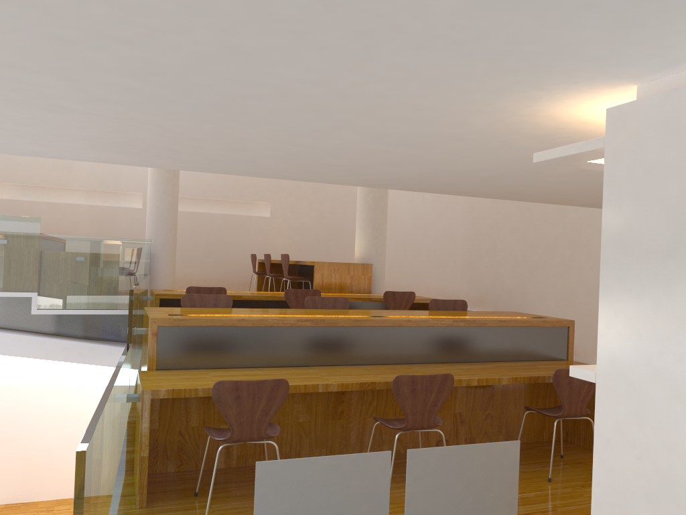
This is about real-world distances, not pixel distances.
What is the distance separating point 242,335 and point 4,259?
3.55 m

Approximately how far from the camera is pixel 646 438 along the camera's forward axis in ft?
2.45

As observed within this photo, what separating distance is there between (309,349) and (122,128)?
2825 millimetres

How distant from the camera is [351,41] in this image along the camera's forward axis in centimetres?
69

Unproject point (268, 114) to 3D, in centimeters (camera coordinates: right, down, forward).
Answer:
(-13, -25, 106)

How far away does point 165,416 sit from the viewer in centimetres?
353

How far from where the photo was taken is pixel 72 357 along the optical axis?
6.19 metres

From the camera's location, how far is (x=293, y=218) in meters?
10.9

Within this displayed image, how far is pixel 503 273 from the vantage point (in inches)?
310

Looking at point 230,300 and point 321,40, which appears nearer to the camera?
point 321,40

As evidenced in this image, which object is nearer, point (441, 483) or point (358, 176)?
point (358, 176)

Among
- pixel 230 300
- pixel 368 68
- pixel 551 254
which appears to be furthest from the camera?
pixel 551 254

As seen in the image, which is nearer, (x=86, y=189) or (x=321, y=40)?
(x=321, y=40)

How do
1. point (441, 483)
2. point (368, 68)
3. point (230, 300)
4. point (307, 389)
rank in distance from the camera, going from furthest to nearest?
1. point (230, 300)
2. point (307, 389)
3. point (441, 483)
4. point (368, 68)

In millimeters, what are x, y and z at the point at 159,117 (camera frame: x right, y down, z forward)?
(-342, -262, 1110)

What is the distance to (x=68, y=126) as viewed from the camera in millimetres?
1228

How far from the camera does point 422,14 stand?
24.0 inches

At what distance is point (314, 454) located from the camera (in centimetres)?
387

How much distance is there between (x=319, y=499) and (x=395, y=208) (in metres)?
9.34

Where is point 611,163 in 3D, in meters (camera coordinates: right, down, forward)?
(0.37, -0.13, 0.82)

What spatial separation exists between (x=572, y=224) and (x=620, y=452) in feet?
20.9

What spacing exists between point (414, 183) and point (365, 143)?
61 centimetres

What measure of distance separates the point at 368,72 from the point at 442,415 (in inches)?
147
